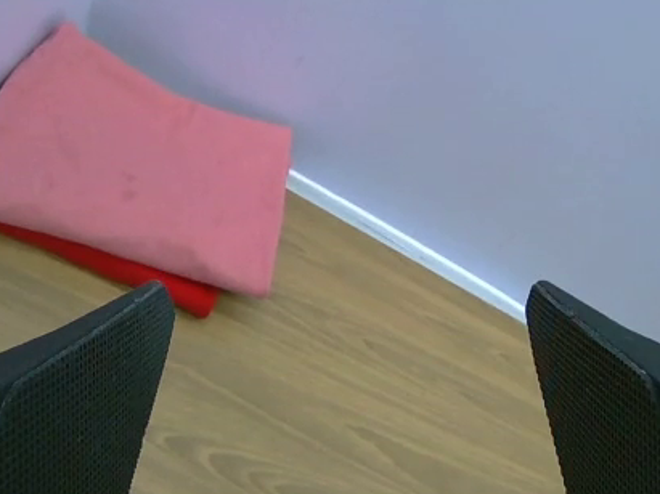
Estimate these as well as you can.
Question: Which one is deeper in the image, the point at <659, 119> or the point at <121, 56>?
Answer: the point at <121, 56>

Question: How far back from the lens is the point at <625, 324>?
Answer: 75.1 centimetres

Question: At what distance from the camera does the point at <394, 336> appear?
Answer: 64.4 centimetres

